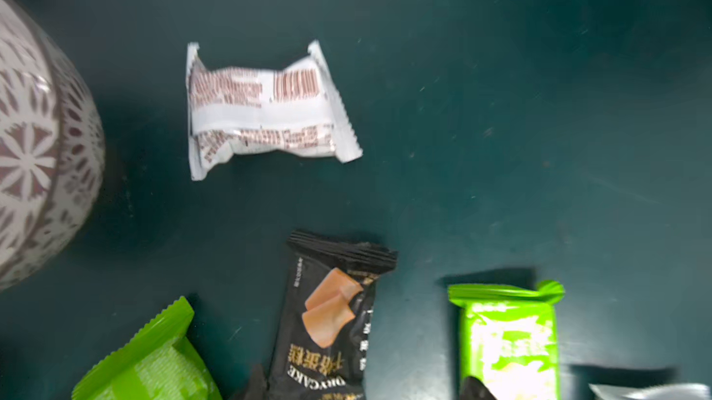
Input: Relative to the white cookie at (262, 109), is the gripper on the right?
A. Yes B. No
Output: A.
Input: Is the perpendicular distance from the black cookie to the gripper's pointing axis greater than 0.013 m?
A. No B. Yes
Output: B.
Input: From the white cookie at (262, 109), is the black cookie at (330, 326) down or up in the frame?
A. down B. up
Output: A.
